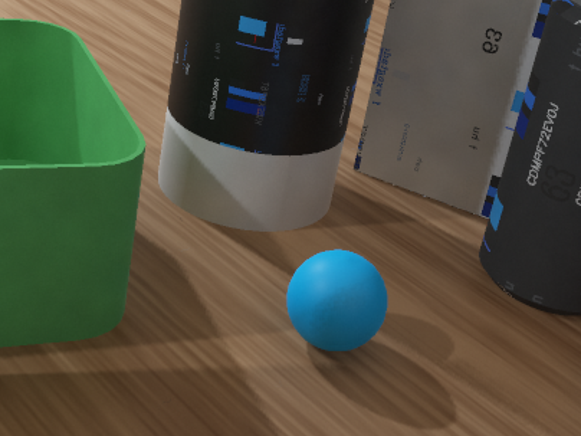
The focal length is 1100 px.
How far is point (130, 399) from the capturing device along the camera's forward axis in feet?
1.283

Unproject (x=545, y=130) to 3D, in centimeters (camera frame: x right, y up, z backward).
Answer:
(10.7, 3.7, -46.3)

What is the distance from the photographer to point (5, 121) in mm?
517

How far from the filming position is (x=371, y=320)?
42.2 centimetres

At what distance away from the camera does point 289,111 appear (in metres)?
0.488

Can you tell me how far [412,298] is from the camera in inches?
19.15

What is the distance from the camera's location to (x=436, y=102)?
557mm

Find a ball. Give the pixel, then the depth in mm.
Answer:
[337, 301], 416 mm

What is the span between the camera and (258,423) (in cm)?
39.2

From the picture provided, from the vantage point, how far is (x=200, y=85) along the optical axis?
1.612 ft

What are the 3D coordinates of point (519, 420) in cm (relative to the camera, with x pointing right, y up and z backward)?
(8.7, -7.7, -42.2)
